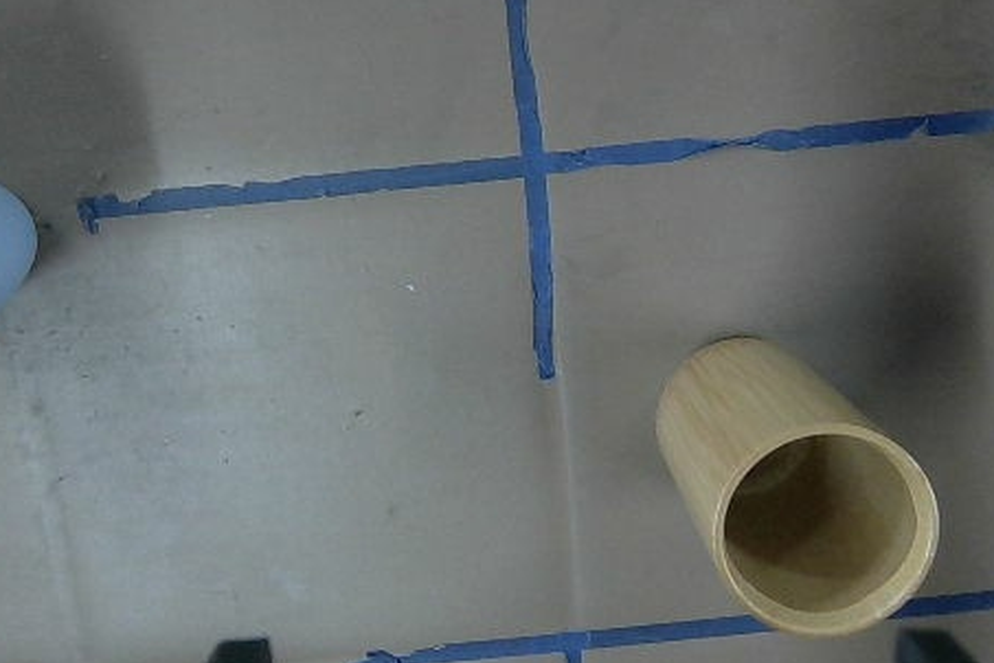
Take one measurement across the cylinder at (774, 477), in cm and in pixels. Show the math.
Actual span ≈ 14.1 cm
Edge pixels: (673, 376), (901, 604)
Span in pixels = √((901 - 673)² + (604 - 376)²) = 322 px
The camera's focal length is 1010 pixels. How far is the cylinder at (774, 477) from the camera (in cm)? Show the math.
Depth = focal length × actual span / span in pixels = 1010 × 14.1 / 322 = 44.2 cm
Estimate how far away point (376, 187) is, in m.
0.463
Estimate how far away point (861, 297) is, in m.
0.478
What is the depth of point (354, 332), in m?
0.476
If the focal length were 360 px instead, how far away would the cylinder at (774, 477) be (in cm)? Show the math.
Depth = focal length × actual span / span in pixels = 360 × 14.1 / 322 = 15.8 cm
